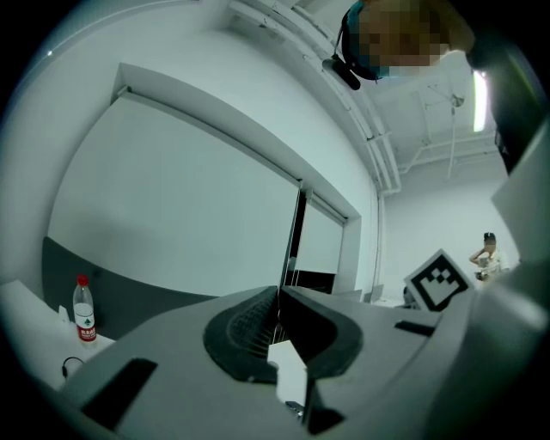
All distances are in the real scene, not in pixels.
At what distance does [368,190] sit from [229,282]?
1991 millimetres

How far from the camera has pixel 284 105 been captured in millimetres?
696

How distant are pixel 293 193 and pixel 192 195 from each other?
0.61 m

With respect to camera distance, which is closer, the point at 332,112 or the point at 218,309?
the point at 218,309

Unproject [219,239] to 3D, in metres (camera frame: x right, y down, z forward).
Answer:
(-0.249, 0.091, 0.555)

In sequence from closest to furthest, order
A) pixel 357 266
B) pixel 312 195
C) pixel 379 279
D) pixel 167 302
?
pixel 167 302 < pixel 312 195 < pixel 357 266 < pixel 379 279

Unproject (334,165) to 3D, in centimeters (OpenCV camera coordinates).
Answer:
(50.0, -45.0, 98.1)

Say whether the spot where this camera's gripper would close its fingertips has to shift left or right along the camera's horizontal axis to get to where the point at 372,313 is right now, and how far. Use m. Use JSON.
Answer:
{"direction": "right", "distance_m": 0.045}

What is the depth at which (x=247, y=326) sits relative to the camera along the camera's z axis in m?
0.07

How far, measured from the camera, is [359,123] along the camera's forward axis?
1.16m

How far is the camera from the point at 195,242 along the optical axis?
1.611 feet

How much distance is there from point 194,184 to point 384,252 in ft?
8.56

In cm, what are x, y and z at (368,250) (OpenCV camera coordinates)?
(113.5, 38.2, 135.5)

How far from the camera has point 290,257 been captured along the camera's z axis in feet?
2.90

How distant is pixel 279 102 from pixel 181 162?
705mm

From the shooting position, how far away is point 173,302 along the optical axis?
27.0cm

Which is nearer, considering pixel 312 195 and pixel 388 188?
pixel 312 195

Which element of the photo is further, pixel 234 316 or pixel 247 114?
pixel 247 114

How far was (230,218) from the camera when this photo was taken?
0.60 m

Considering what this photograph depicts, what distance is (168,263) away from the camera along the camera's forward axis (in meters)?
0.42

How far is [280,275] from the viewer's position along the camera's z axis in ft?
2.41

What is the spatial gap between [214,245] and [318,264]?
0.84m

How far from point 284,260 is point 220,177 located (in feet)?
1.94

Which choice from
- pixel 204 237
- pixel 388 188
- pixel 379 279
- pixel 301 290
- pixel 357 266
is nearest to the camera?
pixel 301 290

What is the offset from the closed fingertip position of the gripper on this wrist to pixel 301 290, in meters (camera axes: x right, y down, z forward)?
(0.013, 0.003, -0.016)

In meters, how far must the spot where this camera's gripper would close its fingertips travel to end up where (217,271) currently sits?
0.53

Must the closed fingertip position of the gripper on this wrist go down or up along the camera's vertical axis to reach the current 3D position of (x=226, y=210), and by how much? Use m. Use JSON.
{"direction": "up", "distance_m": 0.092}
